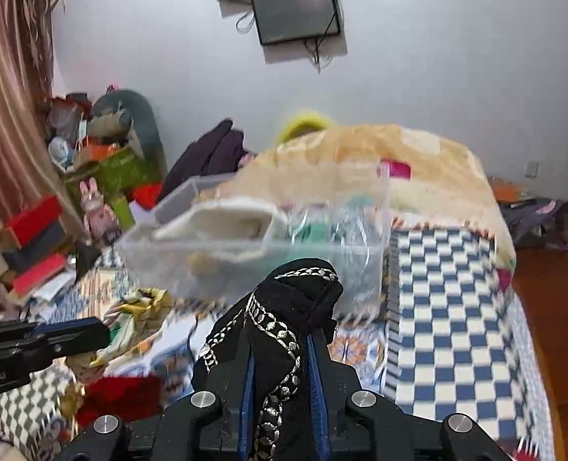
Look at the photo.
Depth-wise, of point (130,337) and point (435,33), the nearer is point (130,337).
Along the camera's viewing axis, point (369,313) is ten inches out.
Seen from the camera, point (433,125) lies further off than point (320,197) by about forty-two inches.
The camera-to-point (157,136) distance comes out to sixty-nine inches.
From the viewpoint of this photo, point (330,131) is thirty-five inches away.
